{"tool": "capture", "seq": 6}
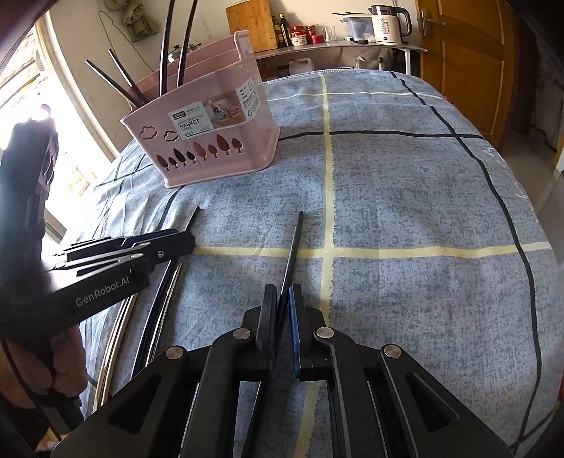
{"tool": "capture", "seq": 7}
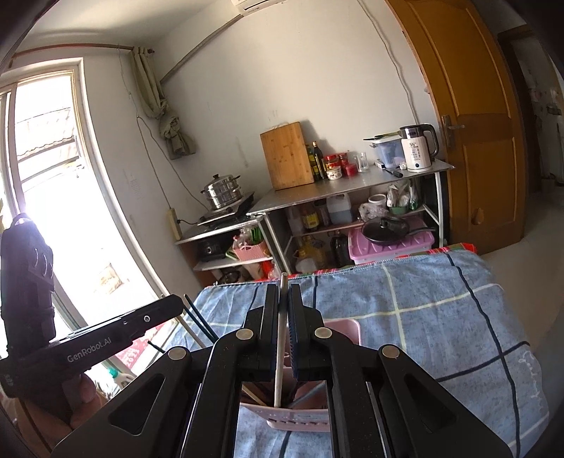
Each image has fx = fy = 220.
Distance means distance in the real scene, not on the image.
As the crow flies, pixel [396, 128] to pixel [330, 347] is 1.578 m.
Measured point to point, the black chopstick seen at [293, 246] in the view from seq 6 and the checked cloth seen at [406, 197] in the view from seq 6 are 0.094 m apart.
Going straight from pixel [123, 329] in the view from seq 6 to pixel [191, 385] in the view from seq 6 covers 0.134 m.
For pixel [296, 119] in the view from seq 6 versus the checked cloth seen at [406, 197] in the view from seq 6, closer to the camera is the checked cloth seen at [406, 197] in the view from seq 6.
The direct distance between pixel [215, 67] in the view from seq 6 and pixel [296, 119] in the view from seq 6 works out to 0.132 m.
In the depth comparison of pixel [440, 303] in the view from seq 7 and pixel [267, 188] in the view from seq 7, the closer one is pixel [440, 303] in the view from seq 7.
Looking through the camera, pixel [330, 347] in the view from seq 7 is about 0.071 m away.
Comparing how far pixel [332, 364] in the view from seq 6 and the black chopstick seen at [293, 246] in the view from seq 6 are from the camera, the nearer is pixel [332, 364] in the view from seq 6.
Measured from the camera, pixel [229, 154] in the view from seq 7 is 1.596 m away.
